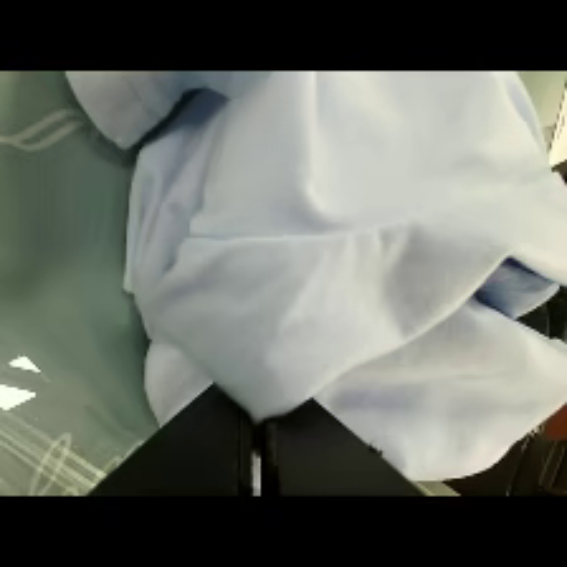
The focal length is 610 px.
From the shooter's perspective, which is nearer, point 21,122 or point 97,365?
point 21,122

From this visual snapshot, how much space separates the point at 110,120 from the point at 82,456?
10.7 centimetres

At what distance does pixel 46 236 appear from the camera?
16.1 cm

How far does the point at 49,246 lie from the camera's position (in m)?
0.16

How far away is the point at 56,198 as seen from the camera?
0.525 feet

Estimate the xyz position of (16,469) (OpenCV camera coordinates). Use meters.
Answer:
(-0.071, 0.051, 0.175)

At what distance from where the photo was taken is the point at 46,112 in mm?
150

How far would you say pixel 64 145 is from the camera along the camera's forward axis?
0.16m

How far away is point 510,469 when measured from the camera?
0.54m

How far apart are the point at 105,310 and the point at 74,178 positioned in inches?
1.67

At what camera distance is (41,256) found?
161mm

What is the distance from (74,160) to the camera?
0.529 feet

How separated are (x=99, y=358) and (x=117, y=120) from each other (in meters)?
0.07

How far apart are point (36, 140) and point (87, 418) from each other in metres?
0.09

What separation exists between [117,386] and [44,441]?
29 mm

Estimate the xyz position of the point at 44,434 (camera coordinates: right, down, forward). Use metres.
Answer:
(-0.065, 0.042, 0.180)

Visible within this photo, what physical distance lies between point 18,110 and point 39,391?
7.8 cm

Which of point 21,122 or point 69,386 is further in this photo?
point 69,386

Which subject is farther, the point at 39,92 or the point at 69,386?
the point at 69,386

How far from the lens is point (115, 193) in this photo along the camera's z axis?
17.6 cm

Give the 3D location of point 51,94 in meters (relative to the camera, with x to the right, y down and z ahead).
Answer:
(-0.052, -0.049, 0.150)
